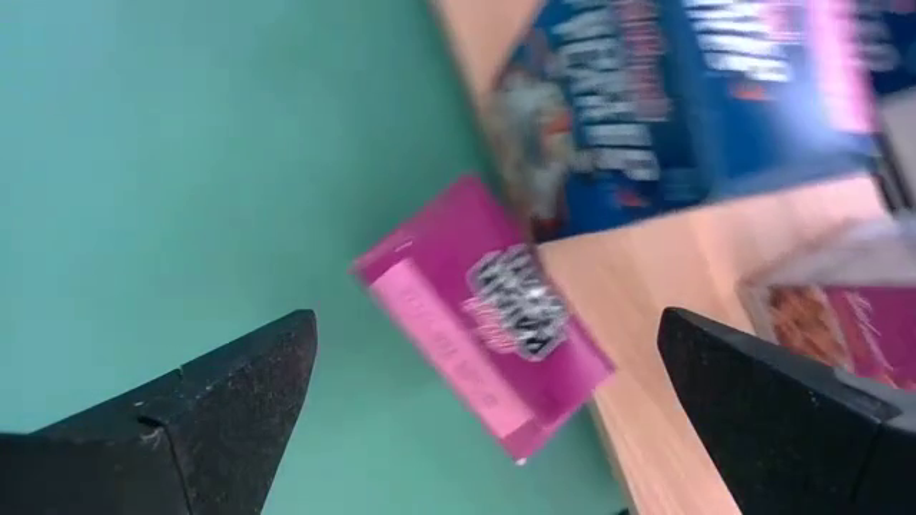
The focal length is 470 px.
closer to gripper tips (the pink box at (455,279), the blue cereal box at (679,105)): The pink box
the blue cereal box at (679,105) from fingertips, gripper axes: Right 37 mm, up 51 mm, forward 11 mm
